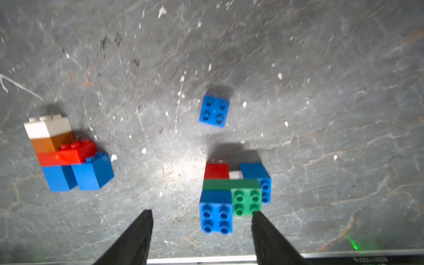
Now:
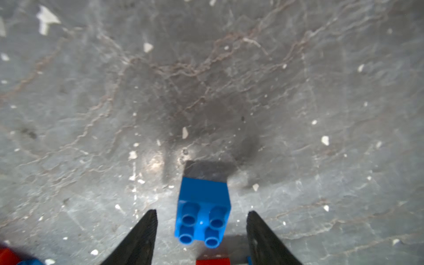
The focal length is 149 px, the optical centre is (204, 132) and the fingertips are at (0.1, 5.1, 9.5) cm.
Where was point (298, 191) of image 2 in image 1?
[268, 109]
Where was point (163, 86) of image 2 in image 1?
[203, 43]
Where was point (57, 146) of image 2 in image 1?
[147, 71]
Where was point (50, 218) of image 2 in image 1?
[127, 119]
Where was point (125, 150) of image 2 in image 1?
[179, 75]
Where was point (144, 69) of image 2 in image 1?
[196, 34]
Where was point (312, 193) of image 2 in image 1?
[277, 112]
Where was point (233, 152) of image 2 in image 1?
[232, 80]
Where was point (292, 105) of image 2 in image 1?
[261, 55]
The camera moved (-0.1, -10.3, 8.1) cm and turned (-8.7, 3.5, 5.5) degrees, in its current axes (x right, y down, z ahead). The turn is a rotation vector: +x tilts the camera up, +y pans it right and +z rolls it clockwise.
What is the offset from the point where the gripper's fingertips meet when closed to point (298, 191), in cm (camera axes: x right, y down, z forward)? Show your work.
In image 1: (268, 109)
Lens distortion: small
Corrected for the turn = (268, 109) rotated by (8.7, -3.5, -5.5) degrees = (256, 80)
Shift in y = 80 - 191 = -111 px
Pixels from centre = 80 - 132 = -52 px
Depth = (focal length * move down - pixels from centre * move ahead) / shift = (149 * (-10.3) - (-52) * 8.1) / (-111) = (-1534.7 - (-421.2)) / (-111) = -1113.5 / (-111) = 10.0 cm
Right of the camera ≈ 6.4 cm
Down from the camera ≈ 3.7 cm
From the fingertips = (right, down, depth) - fingertips = (6.4, 3.7, 10.0) - (0.1, 5.1, 9.5) = (6.3, -1.4, 0.5) cm
Between the fingers? no
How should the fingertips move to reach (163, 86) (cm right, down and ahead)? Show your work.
In image 1: (203, 43)
Lens distortion: small, but non-square pixels can throw off triangulation
Estimated depth ≈ 7.9 cm
Right of the camera ≈ -2.1 cm
Down from the camera ≈ -2.3 cm
From the fingertips = (right, down, depth) - fingertips = (-2.1, -2.3, 7.9) - (0.1, 5.1, 9.5) = (-2.2, -7.4, -1.6) cm
Between the fingers? no
